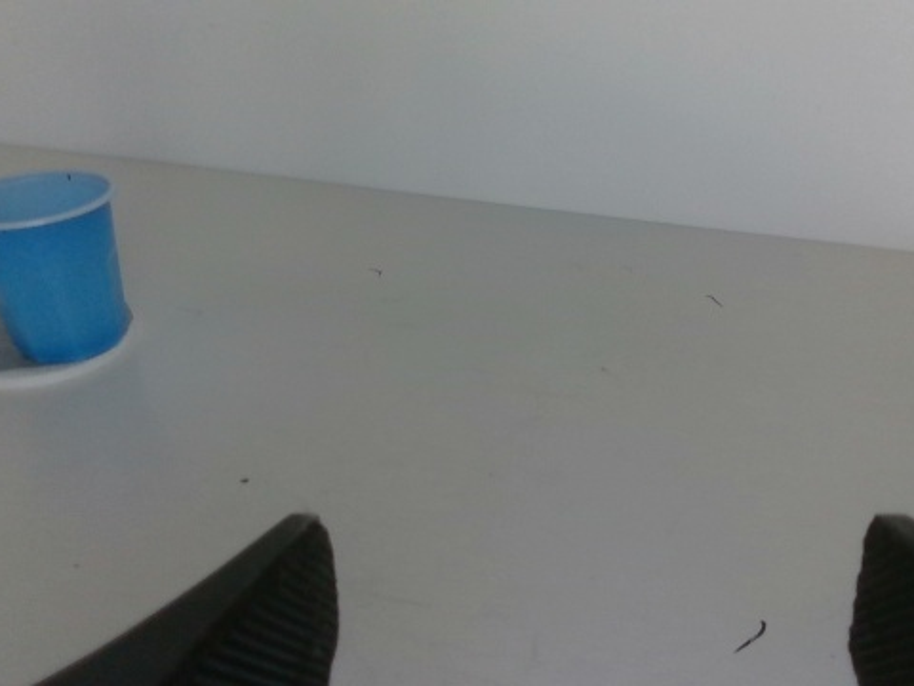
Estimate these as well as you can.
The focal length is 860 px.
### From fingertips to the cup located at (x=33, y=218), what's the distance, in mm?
Measured from the fingertips, the cup located at (x=33, y=218) is 402mm away.

